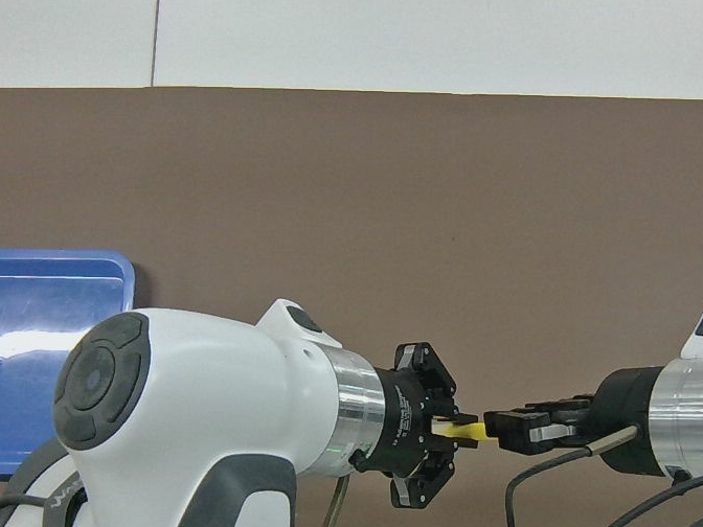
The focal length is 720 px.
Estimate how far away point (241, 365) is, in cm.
37.3
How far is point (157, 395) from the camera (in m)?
0.338
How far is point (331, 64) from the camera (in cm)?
93.5
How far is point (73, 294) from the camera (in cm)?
88.7
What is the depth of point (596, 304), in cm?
89.6
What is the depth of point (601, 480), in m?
0.862
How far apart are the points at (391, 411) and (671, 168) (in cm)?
61.9
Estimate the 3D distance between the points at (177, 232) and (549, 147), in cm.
48.6
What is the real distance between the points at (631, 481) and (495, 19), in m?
0.629
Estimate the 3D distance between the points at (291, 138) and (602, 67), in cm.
41.6
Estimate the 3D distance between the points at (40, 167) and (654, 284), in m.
0.796
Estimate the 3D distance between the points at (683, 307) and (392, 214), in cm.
38.5
